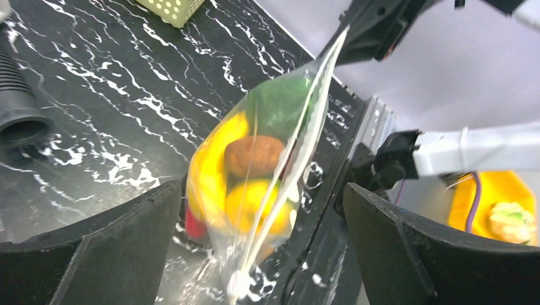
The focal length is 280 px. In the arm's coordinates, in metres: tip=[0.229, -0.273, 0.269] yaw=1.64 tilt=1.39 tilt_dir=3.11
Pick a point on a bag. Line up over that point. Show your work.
Bag: at (248, 171)
Where the gripper would land: (167, 252)
Error right in the picture ≈ 0.041 m
Error up in the picture ≈ 0.062 m
Picture right, in the arm's axes = (cos(yaw), sin(yaw)) = (cos(1.64), sin(1.64)) = (-0.069, 0.998)
Picture up, in the arm's axes = (-sin(yaw), cos(yaw)) = (-0.998, -0.069)
Move = error right × picture right + error up × picture up = 0.041 × (-0.069, 0.998) + 0.062 × (-0.998, -0.069) = (-0.065, 0.037) m
Target = tip + move = (0.229, -0.273) + (-0.065, 0.037) = (0.164, -0.236) m
Length of the move = √((-0.065)² + 0.037²) = 0.075 m
Lined up before moving (within 0.02 m)? 0.075 ≥ 0.02, so no
